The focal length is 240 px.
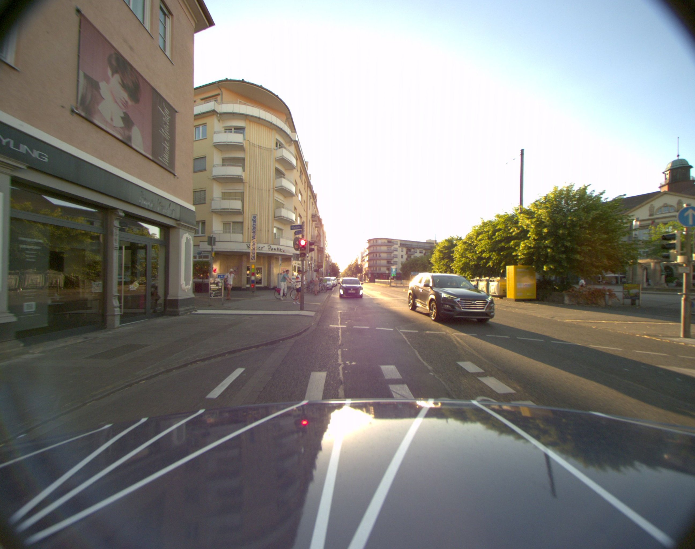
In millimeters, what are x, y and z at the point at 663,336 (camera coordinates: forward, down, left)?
(7638, 1854, -9852)

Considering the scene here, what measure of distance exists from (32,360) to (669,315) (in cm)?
2165

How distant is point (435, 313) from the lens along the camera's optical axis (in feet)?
26.8

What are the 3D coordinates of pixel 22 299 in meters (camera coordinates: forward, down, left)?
(4.51, 0.41, 6.03)

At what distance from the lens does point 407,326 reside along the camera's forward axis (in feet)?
26.5

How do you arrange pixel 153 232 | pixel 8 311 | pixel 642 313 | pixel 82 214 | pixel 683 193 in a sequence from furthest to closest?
pixel 683 193, pixel 642 313, pixel 153 232, pixel 82 214, pixel 8 311

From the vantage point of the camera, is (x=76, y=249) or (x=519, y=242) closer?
(x=76, y=249)

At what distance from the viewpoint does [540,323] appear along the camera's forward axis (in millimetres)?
9764

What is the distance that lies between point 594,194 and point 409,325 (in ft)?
47.0

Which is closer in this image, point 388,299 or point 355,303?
point 355,303

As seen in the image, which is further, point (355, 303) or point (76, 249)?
point (355, 303)

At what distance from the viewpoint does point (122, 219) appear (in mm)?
6463

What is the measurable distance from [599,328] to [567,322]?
3.83ft

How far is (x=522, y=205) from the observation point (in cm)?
1758

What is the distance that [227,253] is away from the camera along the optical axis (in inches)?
909

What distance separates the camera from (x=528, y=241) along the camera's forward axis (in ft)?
53.3

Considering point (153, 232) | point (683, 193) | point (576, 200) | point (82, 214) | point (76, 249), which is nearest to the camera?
point (82, 214)

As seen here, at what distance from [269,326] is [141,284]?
3.86 metres

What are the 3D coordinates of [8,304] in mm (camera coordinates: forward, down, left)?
(4320, 475, 6026)

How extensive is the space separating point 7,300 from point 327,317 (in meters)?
7.64

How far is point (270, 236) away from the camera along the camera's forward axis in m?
25.1

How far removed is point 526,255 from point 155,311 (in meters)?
19.7

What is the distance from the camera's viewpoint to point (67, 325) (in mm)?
7338
